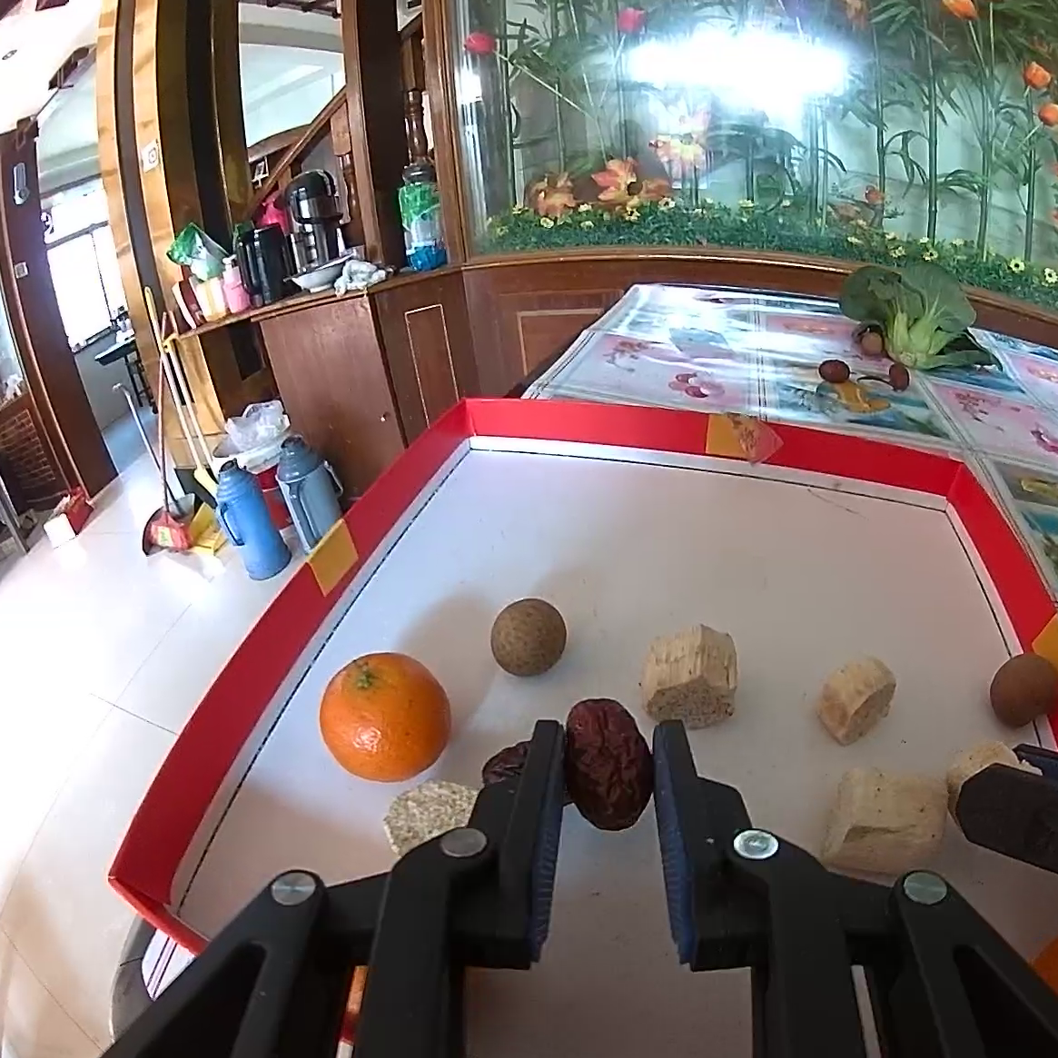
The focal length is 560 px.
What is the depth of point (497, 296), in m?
1.268
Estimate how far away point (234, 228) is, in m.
1.291
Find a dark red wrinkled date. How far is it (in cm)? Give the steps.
Pixel: (608, 756)
Edges: (609, 699), (609, 830)
Apparent size = 830 − 699 = 131 px
Real size ≈ 2.9 cm
Distance from the camera = focal length × real size ÷ apparent size = 560 × 2.9 ÷ 131 = 12.4 cm
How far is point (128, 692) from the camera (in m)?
1.147
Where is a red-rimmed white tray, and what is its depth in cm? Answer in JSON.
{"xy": [829, 551], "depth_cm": 21.8}
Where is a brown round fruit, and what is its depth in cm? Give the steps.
Pixel: (527, 637)
Edges: (528, 598), (528, 676)
Apparent size = 676 − 598 = 78 px
Real size ≈ 2.3 cm
Distance from the camera = focal length × real size ÷ apparent size = 560 × 2.3 ÷ 78 = 16.5 cm
